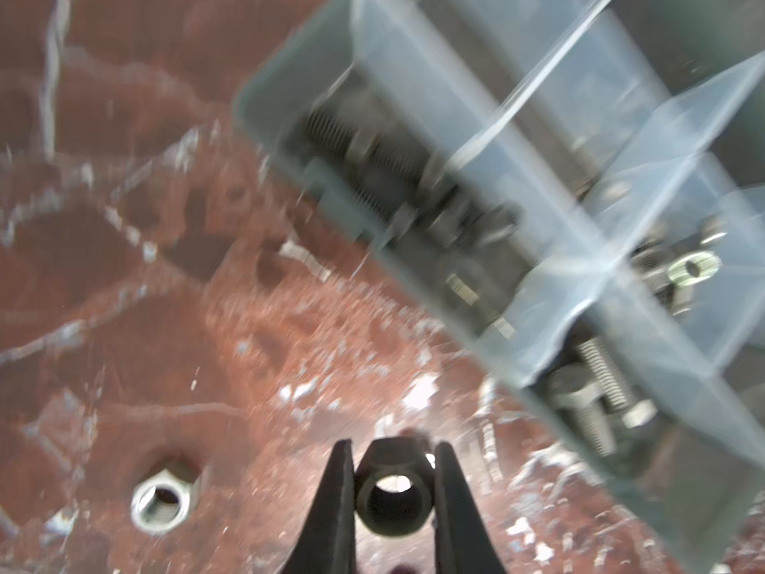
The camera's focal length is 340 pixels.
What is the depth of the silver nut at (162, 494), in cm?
15.2
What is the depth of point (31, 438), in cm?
15.0
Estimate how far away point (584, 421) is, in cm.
18.9
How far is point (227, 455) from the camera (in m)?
0.17
